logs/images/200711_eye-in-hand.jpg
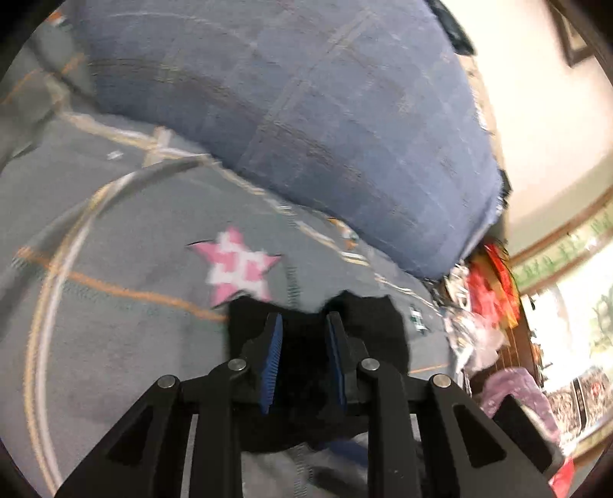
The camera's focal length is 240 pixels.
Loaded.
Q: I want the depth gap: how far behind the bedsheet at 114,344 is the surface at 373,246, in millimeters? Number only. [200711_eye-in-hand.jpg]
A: 408
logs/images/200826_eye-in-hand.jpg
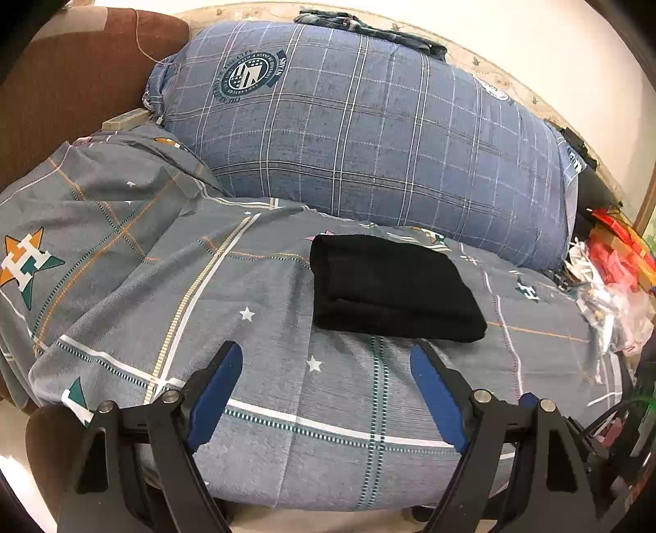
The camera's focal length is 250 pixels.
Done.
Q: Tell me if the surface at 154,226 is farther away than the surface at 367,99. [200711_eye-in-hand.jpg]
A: No
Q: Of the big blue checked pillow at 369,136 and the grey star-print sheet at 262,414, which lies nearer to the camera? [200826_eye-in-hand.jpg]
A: grey star-print sheet
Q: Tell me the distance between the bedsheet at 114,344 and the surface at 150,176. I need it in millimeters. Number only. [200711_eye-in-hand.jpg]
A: 162
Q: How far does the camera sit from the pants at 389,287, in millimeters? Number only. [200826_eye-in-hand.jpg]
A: 257
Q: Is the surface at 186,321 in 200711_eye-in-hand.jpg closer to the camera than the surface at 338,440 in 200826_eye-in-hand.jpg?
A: Yes
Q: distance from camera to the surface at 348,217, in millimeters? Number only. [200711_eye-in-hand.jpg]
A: 436
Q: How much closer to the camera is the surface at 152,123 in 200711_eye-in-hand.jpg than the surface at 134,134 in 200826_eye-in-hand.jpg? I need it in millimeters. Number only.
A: 149
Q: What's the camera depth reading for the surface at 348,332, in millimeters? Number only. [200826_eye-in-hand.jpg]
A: 274
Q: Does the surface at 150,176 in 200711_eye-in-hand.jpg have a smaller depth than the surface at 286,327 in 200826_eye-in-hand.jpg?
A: Yes
